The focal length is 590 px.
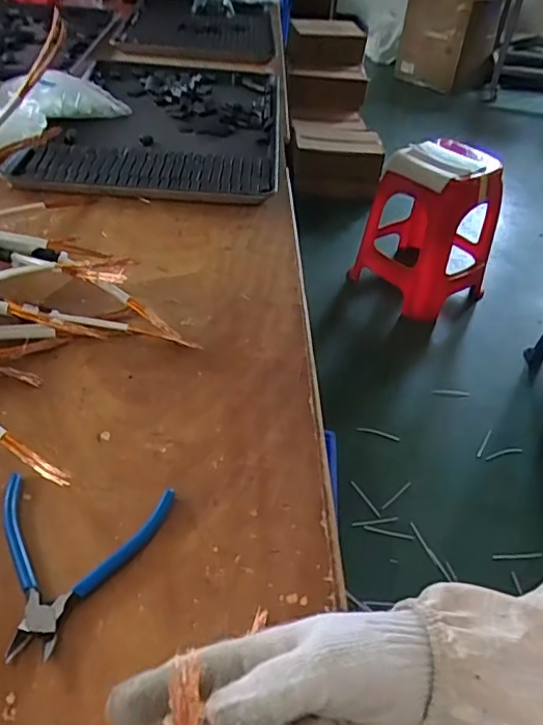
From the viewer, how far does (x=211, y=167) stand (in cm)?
87.8

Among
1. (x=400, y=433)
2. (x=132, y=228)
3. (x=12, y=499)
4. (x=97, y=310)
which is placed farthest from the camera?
(x=400, y=433)

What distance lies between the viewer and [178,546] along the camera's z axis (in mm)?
441

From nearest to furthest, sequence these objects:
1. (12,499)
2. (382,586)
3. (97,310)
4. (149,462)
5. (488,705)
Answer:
(488,705) < (12,499) < (149,462) < (97,310) < (382,586)

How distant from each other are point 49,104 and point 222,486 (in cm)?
77.6

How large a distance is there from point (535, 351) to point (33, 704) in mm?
1817

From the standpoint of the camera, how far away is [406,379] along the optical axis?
170.4 cm

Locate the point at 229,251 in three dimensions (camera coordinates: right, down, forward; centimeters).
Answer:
(-5.4, -14.3, 75.3)

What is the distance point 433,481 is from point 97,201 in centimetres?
105.3

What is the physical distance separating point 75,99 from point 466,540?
1.32 metres

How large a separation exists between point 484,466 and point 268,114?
1.01 metres

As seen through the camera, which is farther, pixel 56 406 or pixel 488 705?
pixel 56 406

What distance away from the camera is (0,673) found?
364 millimetres

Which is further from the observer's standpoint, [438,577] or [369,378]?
[369,378]

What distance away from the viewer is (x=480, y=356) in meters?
1.84

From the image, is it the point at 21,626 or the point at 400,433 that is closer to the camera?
the point at 21,626

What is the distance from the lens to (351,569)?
1236 millimetres

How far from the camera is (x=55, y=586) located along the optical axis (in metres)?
0.41

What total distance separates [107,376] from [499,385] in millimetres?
1451

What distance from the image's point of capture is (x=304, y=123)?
8.127 feet

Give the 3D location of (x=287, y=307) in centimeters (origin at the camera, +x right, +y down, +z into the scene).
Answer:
(1.8, -6.3, 66.5)

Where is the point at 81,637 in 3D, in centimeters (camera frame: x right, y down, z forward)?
(-12.4, 18.0, 38.3)

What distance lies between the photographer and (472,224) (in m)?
2.06
